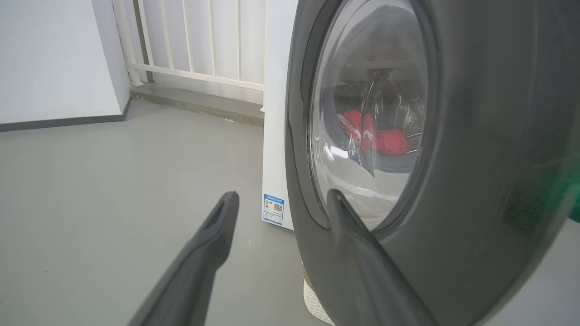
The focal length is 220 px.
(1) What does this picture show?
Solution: The picture shows a robotic gripper in front of the round, transparent door of a white appliance that appears to be a washing machine, in a space with a grey floor and a white railing.
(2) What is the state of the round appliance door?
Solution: It is open.
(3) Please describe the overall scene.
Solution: A white front-loading appliance, apparently a washing machine, stands on a smooth grey floor with its large grey-rimmed round door swung toward the camera. Something red is visible through the transparent part of the door, and a white railing runs along the back near a white wall. Two dark gripper fingers extend into the view from the bottom.
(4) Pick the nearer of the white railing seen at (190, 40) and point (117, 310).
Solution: Point (117, 310).
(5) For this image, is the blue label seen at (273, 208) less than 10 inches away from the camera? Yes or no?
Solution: No.
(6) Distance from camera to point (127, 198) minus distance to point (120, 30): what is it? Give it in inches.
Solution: Approximately -16.5 inches.
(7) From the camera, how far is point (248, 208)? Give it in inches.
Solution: Approximately 32.2 inches.
